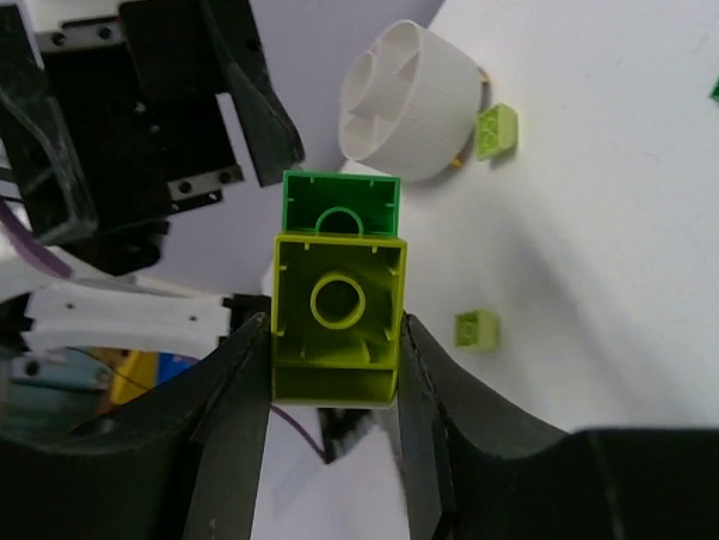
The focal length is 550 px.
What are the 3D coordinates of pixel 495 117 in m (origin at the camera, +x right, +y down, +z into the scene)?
(0.127, -0.142, 0.511)

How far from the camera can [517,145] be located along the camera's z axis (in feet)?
1.643

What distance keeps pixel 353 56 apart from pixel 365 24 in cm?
4.5

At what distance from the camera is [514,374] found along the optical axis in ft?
1.434

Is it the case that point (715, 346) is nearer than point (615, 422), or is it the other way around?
point (715, 346)

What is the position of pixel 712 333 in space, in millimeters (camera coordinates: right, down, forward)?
(205, 37, 316)

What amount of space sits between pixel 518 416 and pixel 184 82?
0.239 meters

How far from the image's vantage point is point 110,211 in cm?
25.0

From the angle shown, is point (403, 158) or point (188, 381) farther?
point (403, 158)

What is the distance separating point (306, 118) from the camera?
2.604ft

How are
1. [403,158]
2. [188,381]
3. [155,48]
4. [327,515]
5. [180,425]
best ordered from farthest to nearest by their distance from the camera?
[327,515] → [403,158] → [155,48] → [188,381] → [180,425]

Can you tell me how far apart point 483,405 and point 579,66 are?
1.481ft

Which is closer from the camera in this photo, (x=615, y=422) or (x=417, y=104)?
(x=615, y=422)

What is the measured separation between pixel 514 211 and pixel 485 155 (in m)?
0.062

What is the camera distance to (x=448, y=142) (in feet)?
1.761

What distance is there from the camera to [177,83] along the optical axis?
10.29 inches

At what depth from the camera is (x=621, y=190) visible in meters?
0.394

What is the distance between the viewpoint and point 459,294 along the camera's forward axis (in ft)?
1.706

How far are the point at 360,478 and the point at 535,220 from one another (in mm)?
320

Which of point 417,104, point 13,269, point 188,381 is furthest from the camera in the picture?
point 417,104

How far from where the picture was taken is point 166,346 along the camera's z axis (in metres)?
0.578

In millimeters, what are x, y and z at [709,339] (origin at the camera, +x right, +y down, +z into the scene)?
(204, 40, 317)

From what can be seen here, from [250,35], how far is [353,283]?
17.5 cm
